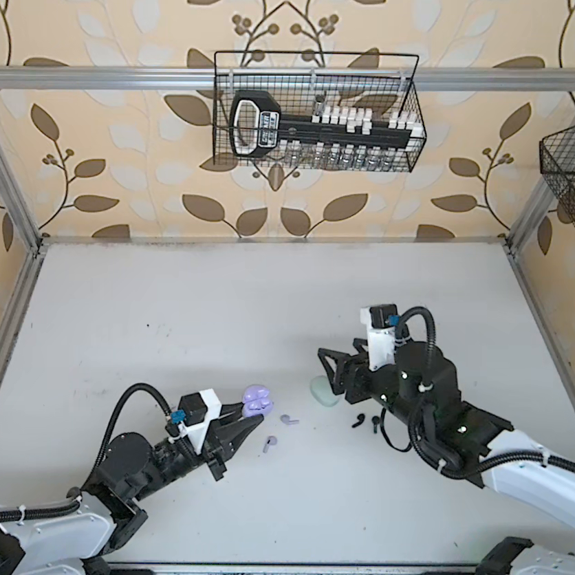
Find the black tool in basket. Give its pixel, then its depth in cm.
(258, 127), 85.4 cm
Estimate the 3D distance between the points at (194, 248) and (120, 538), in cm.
71.1
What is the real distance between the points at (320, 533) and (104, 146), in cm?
84.6
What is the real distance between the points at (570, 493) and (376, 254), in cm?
75.9
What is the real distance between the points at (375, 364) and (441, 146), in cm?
58.0
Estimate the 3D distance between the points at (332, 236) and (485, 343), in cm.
42.4
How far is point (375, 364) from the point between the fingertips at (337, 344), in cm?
10.4
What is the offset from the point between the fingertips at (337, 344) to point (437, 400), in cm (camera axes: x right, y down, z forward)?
7.9, 4.4, -21.1
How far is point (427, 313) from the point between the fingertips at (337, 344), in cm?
23.7
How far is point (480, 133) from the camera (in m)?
1.042
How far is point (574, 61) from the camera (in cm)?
92.2
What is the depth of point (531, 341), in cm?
104.9
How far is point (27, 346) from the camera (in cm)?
106.3
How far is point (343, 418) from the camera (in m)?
0.940
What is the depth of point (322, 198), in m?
1.169
